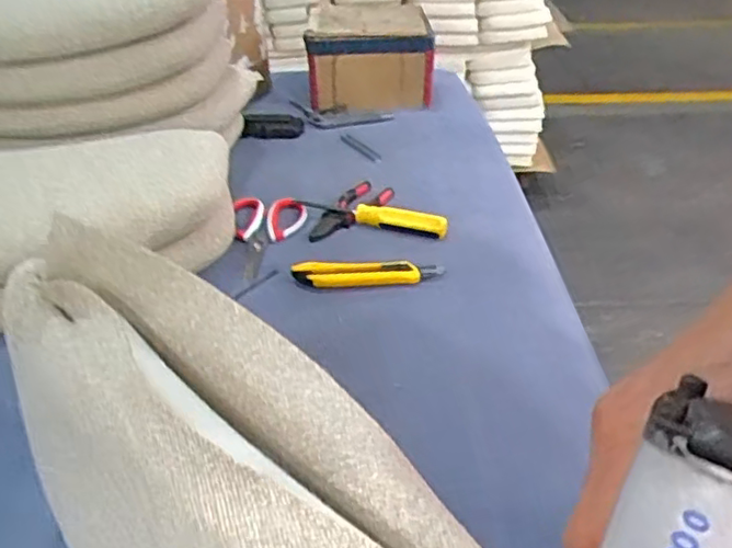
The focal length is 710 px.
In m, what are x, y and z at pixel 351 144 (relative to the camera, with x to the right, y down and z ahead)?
(-0.024, -0.213, 1.158)

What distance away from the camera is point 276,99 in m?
1.28

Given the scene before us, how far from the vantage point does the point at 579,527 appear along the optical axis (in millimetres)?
245

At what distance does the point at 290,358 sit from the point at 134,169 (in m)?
0.51

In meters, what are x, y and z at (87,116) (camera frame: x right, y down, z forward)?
(-0.362, -0.204, 0.915)

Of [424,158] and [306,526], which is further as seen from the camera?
[424,158]

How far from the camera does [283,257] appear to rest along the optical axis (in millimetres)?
854

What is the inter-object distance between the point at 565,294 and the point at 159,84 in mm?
557

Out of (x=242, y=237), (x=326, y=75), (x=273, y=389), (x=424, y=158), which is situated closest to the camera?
(x=273, y=389)

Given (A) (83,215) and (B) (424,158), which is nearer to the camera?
(A) (83,215)

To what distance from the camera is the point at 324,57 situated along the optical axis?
3.924 ft

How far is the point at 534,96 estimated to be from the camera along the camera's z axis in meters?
2.42

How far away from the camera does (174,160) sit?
79.7 cm

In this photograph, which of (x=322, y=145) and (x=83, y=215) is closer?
(x=83, y=215)

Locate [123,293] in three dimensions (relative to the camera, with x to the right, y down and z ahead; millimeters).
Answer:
(-134, 11, 391)

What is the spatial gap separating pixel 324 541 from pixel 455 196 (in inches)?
28.98

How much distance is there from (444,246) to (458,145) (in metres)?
0.28

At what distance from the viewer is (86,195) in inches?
28.95

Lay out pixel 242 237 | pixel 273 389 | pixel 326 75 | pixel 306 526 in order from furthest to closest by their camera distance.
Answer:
pixel 326 75
pixel 242 237
pixel 273 389
pixel 306 526

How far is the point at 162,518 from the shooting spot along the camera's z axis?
297mm

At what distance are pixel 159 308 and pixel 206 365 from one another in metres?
0.04

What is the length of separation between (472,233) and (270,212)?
267mm

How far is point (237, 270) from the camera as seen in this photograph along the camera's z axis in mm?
799
